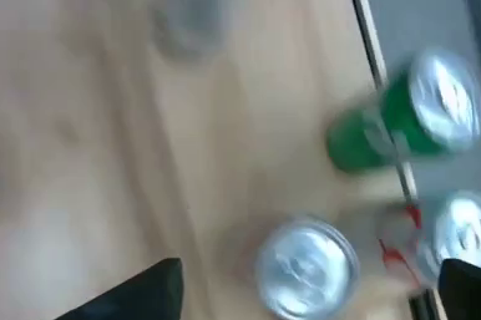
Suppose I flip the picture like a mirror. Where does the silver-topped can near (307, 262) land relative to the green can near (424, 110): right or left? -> right
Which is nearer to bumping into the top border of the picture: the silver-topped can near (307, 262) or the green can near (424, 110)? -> the green can
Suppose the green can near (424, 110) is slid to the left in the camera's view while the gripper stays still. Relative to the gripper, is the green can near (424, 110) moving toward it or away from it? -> toward it
